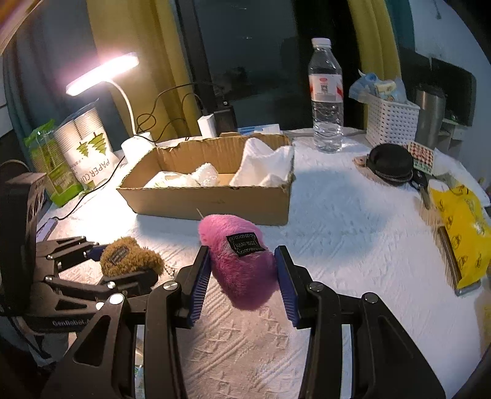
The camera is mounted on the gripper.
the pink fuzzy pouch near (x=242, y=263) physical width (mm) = 37
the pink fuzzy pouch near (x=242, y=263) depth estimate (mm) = 102
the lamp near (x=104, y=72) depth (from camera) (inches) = 8.5
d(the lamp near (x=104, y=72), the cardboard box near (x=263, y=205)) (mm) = 368
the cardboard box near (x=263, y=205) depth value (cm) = 20.6
